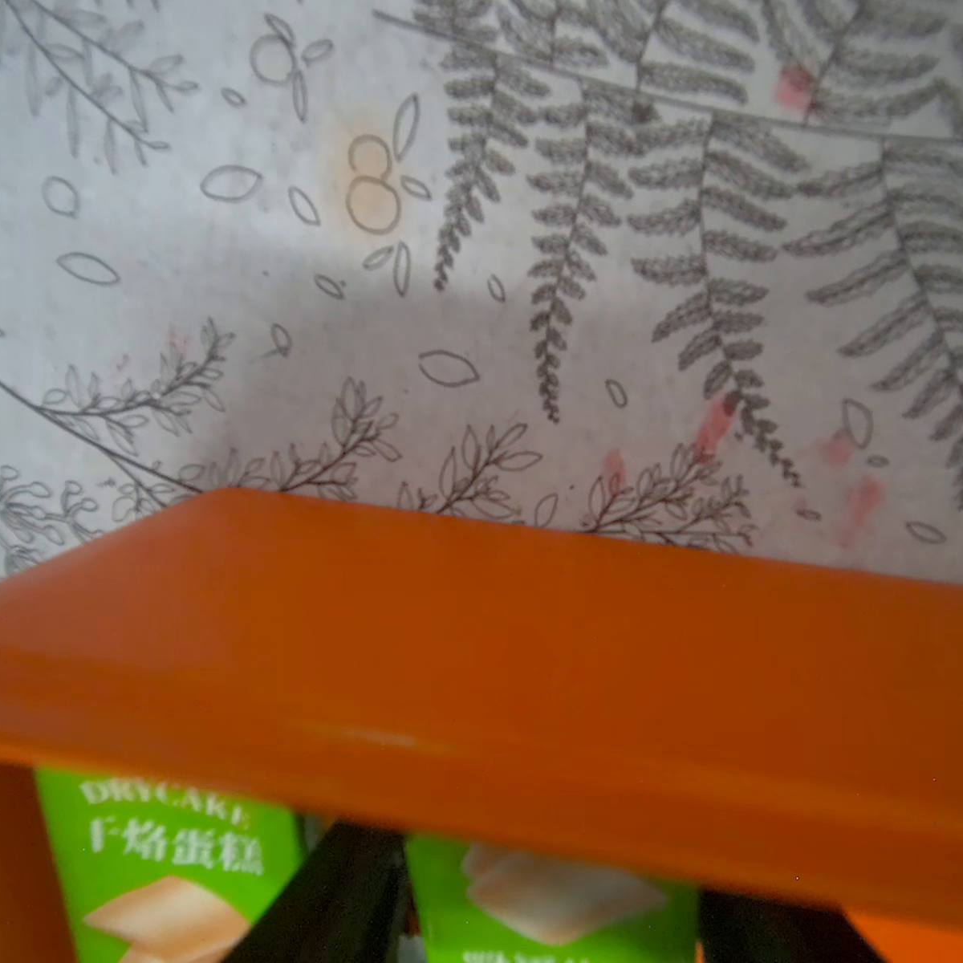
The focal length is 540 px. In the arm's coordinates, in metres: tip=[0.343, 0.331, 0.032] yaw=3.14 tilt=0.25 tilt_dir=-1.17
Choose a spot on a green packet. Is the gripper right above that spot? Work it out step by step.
Green packet: at (508, 928)
Where the gripper would land: (555, 789)
Error right in the image: about -0.003 m
Error up in the image: about 0.000 m
Image right, in the arm's axes = (cos(yaw), sin(yaw)) = (cos(3.14), sin(3.14)) = (-1.000, 0.002)
Image up, in the arm's axes = (-sin(yaw), cos(yaw)) = (-0.002, -1.000)
Move = error right * image right + error up * image up = -0.003 * (-1.000, 0.002) + 0.000 * (-0.002, -1.000) = (0.003, 0.000) m
New position = tip + move = (0.343, 0.331) + (0.003, 0.000) = (0.346, 0.331) m
Distance to move = sqrt(0.003^2 + 0.000^2) = 0.003 m
Lined up (within 0.02 m)? 0.003 < 0.02, so yes
